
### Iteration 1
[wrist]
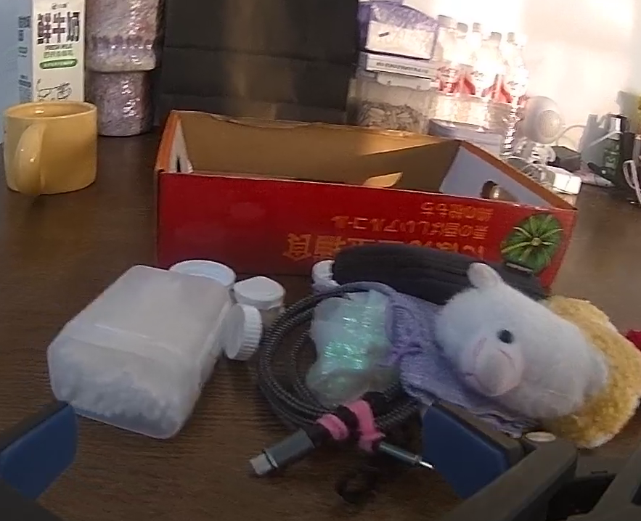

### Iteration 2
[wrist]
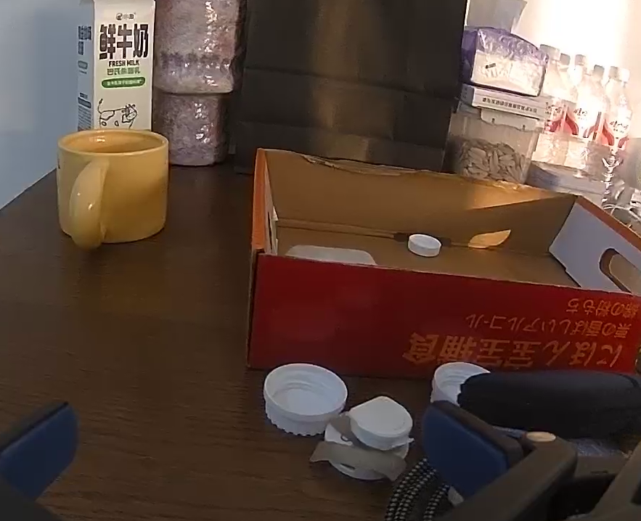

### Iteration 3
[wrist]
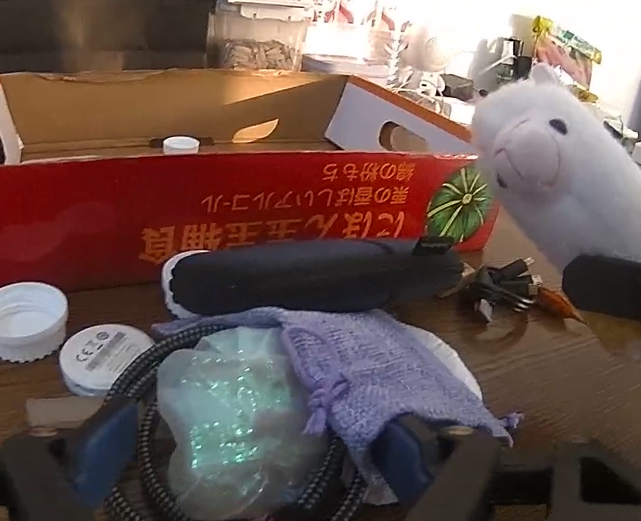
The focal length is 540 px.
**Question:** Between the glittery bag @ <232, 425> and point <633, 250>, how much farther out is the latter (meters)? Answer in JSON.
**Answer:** {"estimate_m": 0.021}

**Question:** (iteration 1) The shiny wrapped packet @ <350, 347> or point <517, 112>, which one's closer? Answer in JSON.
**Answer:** {"estimate": "shiny wrapped packet @ <350, 347>"}

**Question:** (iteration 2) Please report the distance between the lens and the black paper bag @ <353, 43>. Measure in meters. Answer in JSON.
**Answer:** {"estimate_m": 0.605}

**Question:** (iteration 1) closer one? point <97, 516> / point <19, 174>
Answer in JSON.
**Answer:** {"estimate": "point <97, 516>"}

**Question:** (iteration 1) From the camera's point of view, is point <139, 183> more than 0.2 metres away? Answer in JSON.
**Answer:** {"estimate": true}

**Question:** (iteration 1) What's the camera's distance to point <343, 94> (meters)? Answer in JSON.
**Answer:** {"estimate_m": 0.719}

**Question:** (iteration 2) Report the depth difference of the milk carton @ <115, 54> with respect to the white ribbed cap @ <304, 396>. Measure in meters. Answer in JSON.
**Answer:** {"estimate_m": 0.272}

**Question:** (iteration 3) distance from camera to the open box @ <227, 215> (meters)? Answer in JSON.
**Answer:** {"estimate_m": 0.265}

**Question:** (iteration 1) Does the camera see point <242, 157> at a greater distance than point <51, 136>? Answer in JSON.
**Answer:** {"estimate": true}

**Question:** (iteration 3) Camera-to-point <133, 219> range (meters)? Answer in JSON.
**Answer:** {"estimate_m": 0.243}

